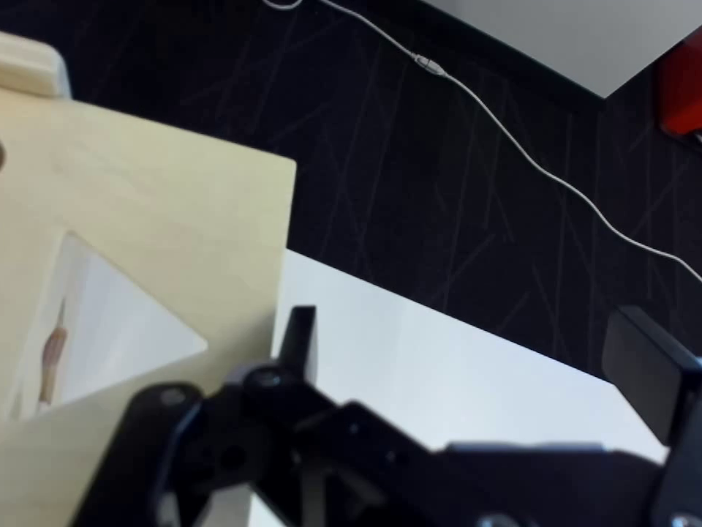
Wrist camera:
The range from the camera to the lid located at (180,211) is 0.15 metres.
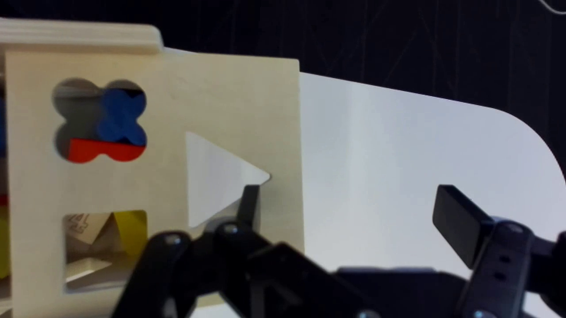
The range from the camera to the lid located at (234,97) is 0.16 metres.
